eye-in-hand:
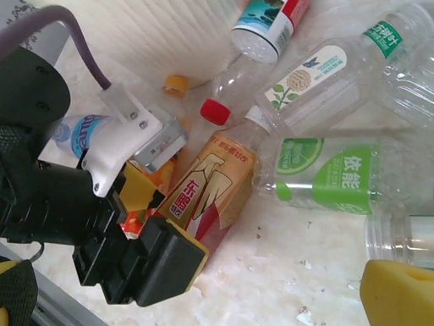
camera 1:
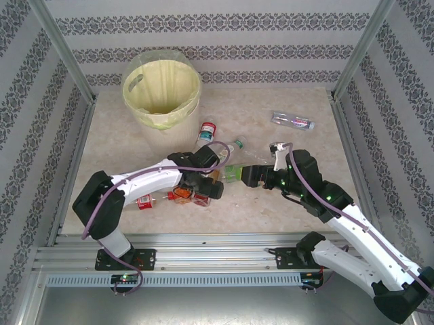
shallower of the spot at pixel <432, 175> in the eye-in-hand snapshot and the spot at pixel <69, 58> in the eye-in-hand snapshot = The spot at pixel <432, 175> in the eye-in-hand snapshot.
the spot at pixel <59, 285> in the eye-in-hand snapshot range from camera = 45 centimetres.
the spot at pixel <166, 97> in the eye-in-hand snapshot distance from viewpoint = 43 centimetres.
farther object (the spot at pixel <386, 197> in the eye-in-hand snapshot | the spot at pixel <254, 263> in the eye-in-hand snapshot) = The spot at pixel <254, 263> in the eye-in-hand snapshot.
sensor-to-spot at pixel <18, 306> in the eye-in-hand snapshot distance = 8 centimetres.
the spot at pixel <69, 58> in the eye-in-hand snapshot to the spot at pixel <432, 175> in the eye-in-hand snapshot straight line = 68 centimetres.
